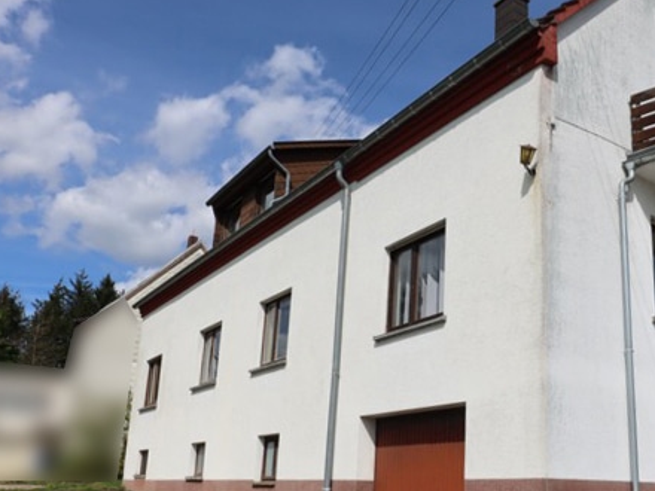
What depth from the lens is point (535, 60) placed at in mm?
8658

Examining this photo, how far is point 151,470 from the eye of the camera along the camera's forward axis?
19294 mm

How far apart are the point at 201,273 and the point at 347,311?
26.5 ft

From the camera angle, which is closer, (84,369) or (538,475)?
(538,475)

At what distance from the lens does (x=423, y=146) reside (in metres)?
10.5

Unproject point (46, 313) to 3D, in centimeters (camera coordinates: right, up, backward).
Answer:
(-2397, -618, -6540)

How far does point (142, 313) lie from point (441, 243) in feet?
50.0

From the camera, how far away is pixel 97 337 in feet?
92.7

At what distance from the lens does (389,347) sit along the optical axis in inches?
399

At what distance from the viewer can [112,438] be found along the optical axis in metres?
22.4

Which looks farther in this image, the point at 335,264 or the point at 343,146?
the point at 343,146

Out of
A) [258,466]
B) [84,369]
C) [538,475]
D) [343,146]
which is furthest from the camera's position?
[84,369]

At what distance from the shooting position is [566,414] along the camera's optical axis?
728 centimetres

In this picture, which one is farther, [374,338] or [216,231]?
[216,231]

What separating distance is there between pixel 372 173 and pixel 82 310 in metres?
57.5

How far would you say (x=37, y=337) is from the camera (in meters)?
64.7

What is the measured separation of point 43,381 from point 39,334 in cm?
4394

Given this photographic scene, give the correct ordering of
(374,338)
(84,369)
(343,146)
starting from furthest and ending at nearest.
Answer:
(84,369) → (343,146) → (374,338)

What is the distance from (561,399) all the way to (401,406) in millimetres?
2800

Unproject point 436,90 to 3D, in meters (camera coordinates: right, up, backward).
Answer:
(1.59, 2.20, -10.04)

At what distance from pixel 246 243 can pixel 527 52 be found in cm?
890

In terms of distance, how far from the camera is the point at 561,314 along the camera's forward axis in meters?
7.61

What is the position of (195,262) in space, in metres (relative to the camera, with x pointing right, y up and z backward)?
(-3.28, -0.49, -18.77)
